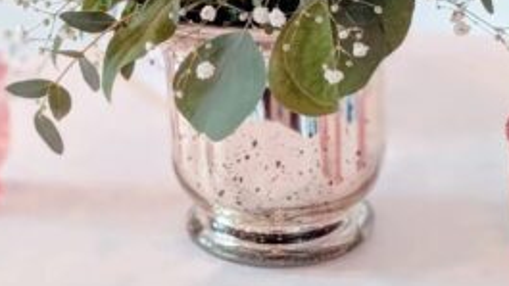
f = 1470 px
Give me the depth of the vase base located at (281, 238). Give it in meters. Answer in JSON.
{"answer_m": 0.674}
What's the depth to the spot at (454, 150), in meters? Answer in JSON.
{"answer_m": 0.796}
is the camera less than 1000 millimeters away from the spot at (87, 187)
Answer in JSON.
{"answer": true}
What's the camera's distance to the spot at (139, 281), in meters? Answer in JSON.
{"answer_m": 0.670}
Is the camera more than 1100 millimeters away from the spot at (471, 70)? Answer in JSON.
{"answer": false}
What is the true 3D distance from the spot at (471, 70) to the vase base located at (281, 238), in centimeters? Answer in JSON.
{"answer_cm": 28.0}
